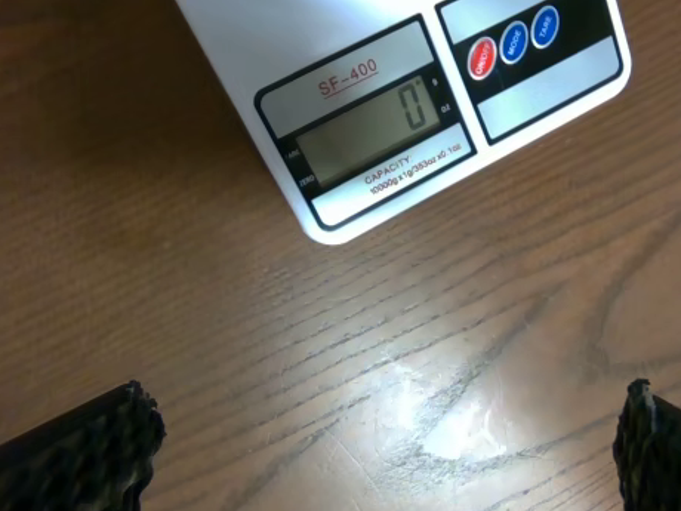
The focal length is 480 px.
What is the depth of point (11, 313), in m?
0.18
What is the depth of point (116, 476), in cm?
8.4
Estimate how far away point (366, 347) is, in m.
0.20
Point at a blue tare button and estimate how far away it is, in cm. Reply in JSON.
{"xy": [514, 42], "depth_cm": 18.2}
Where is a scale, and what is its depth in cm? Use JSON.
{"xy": [396, 80], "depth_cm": 17.4}
